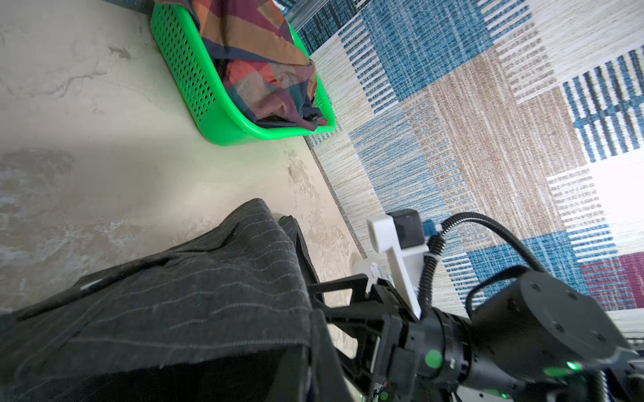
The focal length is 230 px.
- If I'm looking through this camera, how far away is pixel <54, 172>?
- 19.3 cm.
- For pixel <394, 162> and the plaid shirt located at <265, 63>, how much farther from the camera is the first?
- 25.5 cm.
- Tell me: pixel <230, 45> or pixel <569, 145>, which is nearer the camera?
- Pixel <230, 45>.
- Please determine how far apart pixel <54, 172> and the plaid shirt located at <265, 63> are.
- 25.9 cm.
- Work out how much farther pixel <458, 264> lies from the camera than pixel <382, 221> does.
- 38.1 cm.
